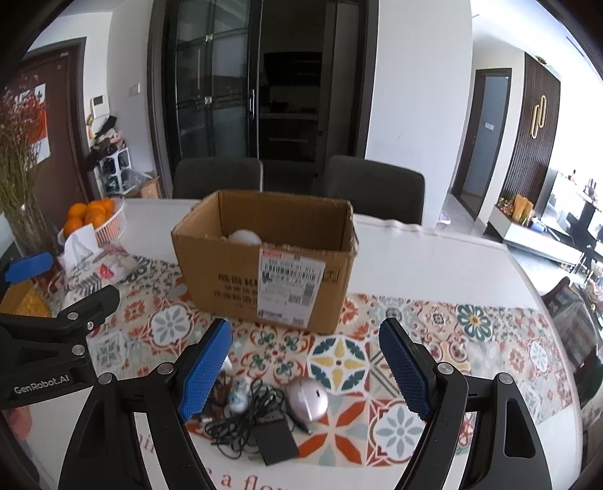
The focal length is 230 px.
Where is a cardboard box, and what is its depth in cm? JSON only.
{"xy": [227, 283], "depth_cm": 29.0}
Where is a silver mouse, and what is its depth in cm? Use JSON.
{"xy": [306, 397], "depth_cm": 23.8}
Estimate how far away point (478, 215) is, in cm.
231.4
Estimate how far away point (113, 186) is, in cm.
139.3
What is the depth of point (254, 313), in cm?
32.5
